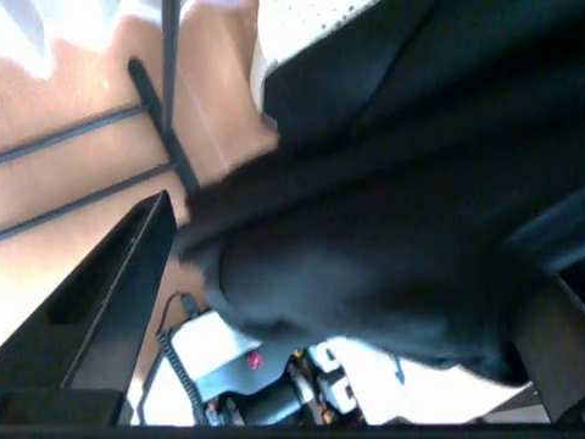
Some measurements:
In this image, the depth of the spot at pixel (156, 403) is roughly 74.9 centimeters.
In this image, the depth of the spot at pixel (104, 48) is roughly 103.6 centimeters.
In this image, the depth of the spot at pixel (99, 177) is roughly 100.1 centimeters.
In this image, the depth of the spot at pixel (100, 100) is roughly 102.2 centimeters.
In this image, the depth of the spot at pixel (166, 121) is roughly 94.2 centimeters.
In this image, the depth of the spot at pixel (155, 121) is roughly 103.9 centimeters.
